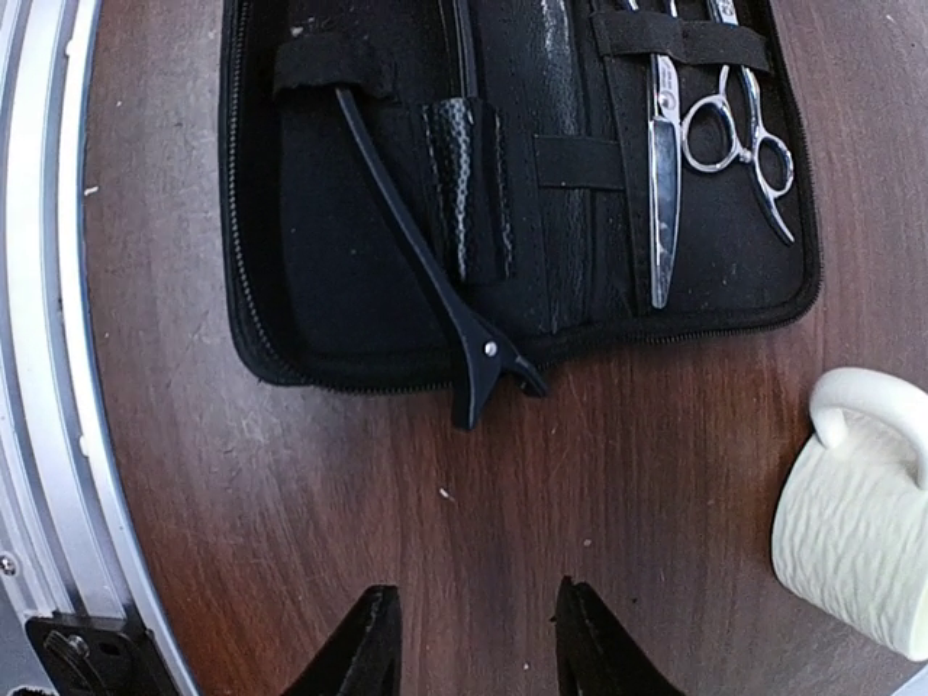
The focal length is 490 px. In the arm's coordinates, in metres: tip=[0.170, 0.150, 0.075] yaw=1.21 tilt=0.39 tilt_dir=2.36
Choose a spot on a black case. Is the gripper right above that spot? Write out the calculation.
Black case: at (329, 311)
Where the gripper would land: (444, 496)
Error right in the image ≈ -0.032 m
Error up in the image ≈ 0.063 m
Image right, in the arm's axes = (cos(yaw), sin(yaw)) = (cos(1.21), sin(1.21)) = (0.353, 0.936)
Image up, in the arm's axes = (-sin(yaw), cos(yaw)) = (-0.936, 0.353)
Move = error right · image right + error up · image up = -0.032 · (0.353, 0.936) + 0.063 · (-0.936, 0.353) = (-0.070, -0.008) m
Goal = tip + move = (0.170, 0.150) + (-0.070, -0.008) = (0.100, 0.142) m
Distance to move = √((-0.070)² + (-0.008)²) = 0.070 m
Lined up (within 0.02 m)? 0.070 ≥ 0.02, so no
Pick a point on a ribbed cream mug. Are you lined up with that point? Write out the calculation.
Ribbed cream mug: at (851, 514)
Where the gripper would land: (444, 496)
Error right in the image ≈ 0.146 m
Error up in the image ≈ -0.013 m
Image right, in the arm's axes = (cos(yaw), sin(yaw)) = (cos(1.21), sin(1.21)) = (0.353, 0.936)
Image up, in the arm's axes = (-sin(yaw), cos(yaw)) = (-0.936, 0.353)
Move = error right · image right + error up · image up = 0.146 · (0.353, 0.936) + (-0.013) · (-0.936, 0.353) = (0.064, 0.132) m
Goal = tip + move = (0.170, 0.150) + (0.064, 0.132) = (0.234, 0.282) m
Distance to move = √(0.064² + 0.132²) = 0.147 m
Lined up (within 0.02 m)? 0.147 ≥ 0.02, so no
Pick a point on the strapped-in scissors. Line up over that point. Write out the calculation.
Strapped-in scissors: at (717, 102)
Where the gripper would land: (444, 496)
Error right in the image ≈ 0.098 m
Error up in the image ≈ 0.137 m
Image right, in the arm's axes = (cos(yaw), sin(yaw)) = (cos(1.21), sin(1.21)) = (0.353, 0.936)
Image up, in the arm's axes = (-sin(yaw), cos(yaw)) = (-0.936, 0.353)
Move = error right · image right + error up · image up = 0.098 · (0.353, 0.936) + 0.137 · (-0.936, 0.353) = (-0.094, 0.140) m
Goal = tip + move = (0.170, 0.150) + (-0.094, 0.140) = (0.076, 0.290) m
Distance to move = √((-0.094)² + 0.140²) = 0.169 m
Lined up to begin with (within 0.02 m)? 0.169 ≥ 0.02, so no
